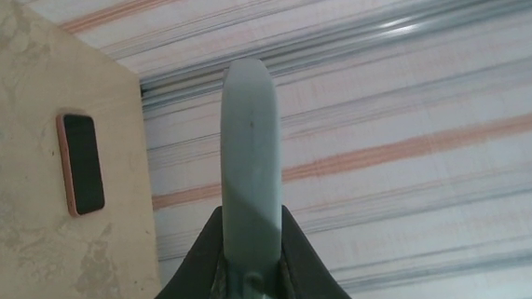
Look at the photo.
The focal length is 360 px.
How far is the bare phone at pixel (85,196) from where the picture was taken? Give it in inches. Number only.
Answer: 20.5
